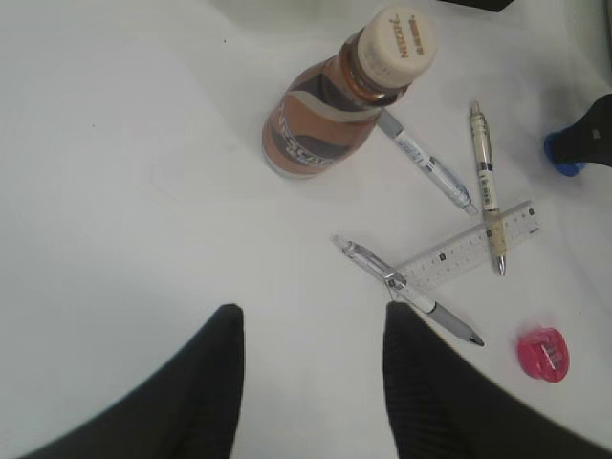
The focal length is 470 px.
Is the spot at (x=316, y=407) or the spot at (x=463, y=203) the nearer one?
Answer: The spot at (x=316, y=407).
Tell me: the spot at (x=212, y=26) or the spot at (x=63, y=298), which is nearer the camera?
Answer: The spot at (x=63, y=298).
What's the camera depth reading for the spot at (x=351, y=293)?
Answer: Around 35.6cm.
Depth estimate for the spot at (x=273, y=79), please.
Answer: Around 36.0cm.
